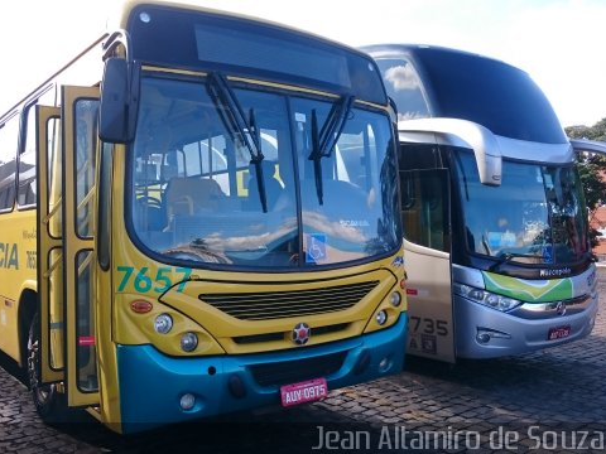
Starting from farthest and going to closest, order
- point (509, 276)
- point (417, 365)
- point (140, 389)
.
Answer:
point (417, 365) → point (509, 276) → point (140, 389)

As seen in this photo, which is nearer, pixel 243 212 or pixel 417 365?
pixel 243 212

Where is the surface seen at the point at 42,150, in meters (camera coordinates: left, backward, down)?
(1.86, -4.43, -0.54)

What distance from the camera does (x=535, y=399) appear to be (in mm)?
6581

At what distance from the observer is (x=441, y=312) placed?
6955 millimetres

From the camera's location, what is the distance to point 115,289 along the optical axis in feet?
13.4

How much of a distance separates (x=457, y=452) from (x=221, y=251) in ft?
8.15

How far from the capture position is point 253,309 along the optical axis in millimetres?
4389

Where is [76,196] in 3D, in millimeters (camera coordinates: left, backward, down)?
(1563, -4295, -213)

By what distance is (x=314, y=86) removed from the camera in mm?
5044

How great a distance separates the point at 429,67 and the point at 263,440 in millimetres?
4824

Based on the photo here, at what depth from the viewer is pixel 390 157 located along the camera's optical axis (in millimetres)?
5696

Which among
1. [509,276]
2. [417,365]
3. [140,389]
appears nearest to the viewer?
[140,389]

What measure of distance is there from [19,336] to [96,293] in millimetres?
1887

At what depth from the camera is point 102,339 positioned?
13.6ft

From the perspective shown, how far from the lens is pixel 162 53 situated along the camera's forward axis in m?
4.30

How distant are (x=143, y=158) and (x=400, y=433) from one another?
3192 mm

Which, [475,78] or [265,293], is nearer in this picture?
[265,293]

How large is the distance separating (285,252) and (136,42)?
1.80 m

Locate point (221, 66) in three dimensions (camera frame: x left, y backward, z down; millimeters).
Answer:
(593, -4539, -1172)

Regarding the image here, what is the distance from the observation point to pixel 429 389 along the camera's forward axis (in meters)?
6.95

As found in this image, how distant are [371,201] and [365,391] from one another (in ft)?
8.04
